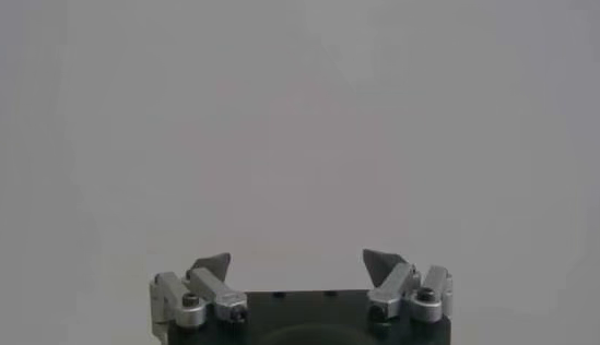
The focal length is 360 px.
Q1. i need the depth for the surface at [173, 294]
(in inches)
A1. Seen from the camera, the surface at [173, 294] lies at a depth of 6.1 inches.

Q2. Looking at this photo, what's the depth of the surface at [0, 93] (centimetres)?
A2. Along the camera's viewing axis, the surface at [0, 93] is 45.7 centimetres out.

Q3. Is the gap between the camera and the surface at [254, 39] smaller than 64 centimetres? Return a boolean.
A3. true

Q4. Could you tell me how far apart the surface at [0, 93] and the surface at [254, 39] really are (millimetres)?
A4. Measured in 3D, the distance from the surface at [0, 93] to the surface at [254, 39] is 336 millimetres.

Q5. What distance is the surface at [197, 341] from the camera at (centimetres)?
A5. The camera is separated from the surface at [197, 341] by 13.5 centimetres.

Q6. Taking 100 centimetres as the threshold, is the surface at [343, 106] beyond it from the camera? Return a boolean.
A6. false

